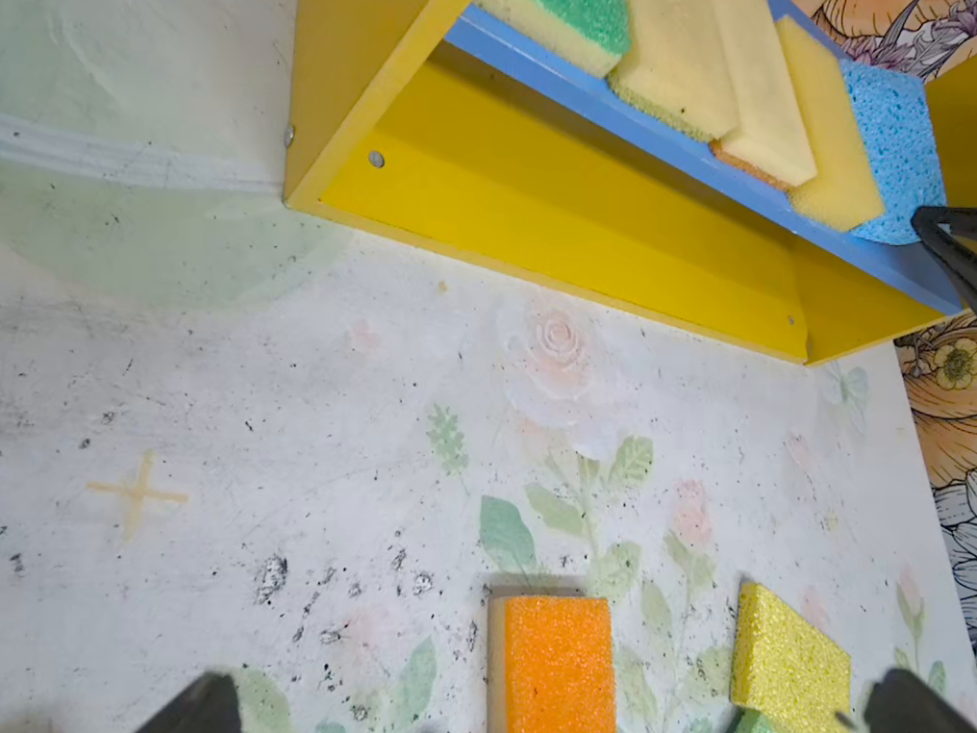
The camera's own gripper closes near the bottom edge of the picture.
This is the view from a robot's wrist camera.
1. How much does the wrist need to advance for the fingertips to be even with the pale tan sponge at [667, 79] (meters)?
The pale tan sponge at [667, 79] is 0.234 meters ahead.
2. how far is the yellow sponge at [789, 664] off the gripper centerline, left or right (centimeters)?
For the yellow sponge at [789, 664]: 16.4 centimeters to the right.
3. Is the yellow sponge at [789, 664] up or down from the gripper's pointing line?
For pointing at the yellow sponge at [789, 664], the required vertical shift in the gripper's frame is down.
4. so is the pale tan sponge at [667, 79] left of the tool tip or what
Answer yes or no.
No.
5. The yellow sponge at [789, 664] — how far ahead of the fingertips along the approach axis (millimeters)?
Approx. 244 millimeters.
